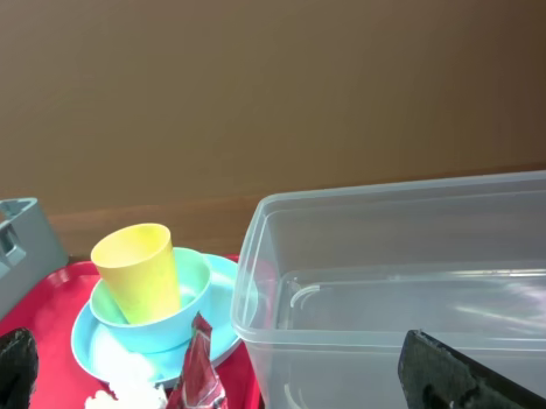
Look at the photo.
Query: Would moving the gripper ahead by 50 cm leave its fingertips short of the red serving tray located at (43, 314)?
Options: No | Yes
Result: No
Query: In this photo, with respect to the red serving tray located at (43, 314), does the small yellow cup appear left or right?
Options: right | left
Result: right
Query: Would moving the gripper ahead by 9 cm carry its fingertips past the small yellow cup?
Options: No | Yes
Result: No
